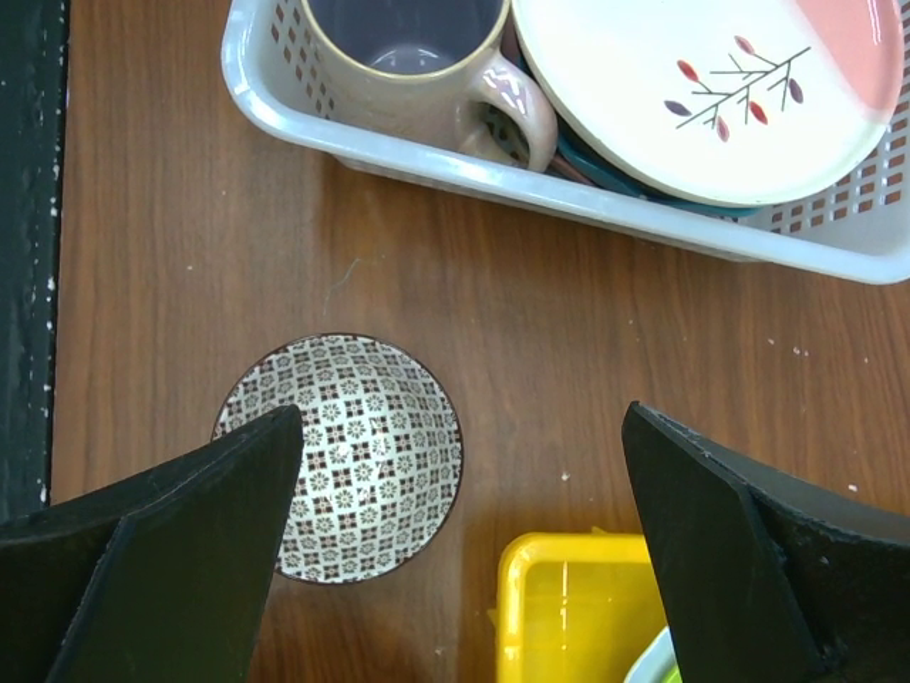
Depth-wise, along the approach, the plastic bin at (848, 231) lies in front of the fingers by 161 mm.
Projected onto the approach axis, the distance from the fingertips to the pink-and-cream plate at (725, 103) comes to 174 mm.
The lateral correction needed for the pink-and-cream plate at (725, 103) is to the right.
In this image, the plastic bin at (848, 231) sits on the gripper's right.
